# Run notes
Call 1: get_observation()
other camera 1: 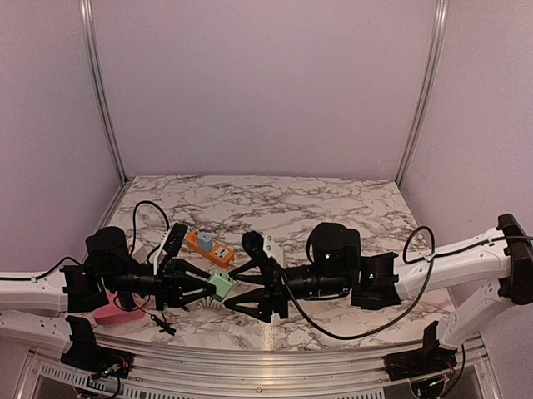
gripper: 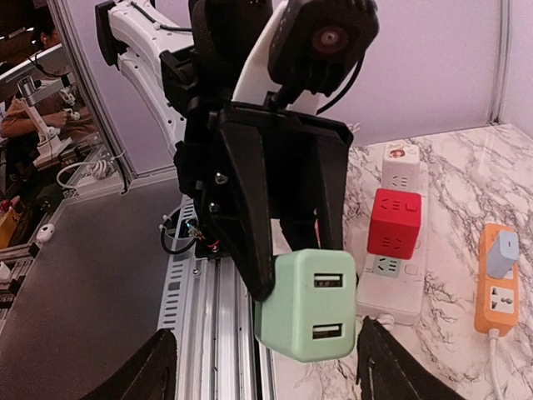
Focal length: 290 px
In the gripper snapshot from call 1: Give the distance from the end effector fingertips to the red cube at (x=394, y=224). 0.251 meters
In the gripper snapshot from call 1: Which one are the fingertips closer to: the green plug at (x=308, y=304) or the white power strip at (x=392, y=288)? the green plug
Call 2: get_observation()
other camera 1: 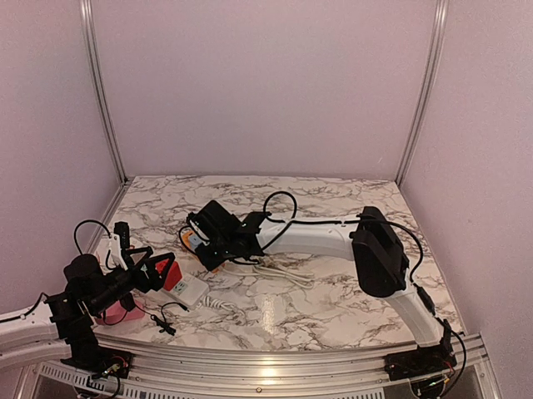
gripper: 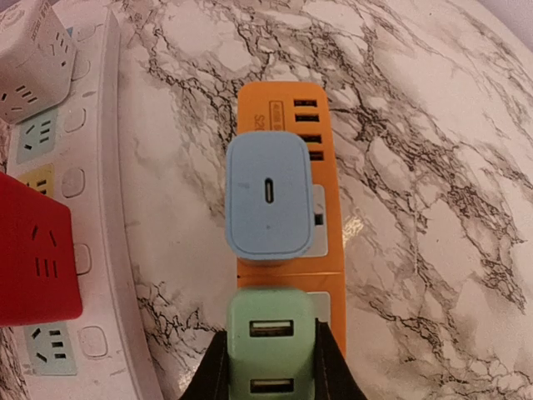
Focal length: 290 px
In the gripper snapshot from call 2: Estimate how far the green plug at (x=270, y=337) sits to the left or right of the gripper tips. 0.002 meters right
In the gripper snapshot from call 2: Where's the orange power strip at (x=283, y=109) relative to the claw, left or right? right
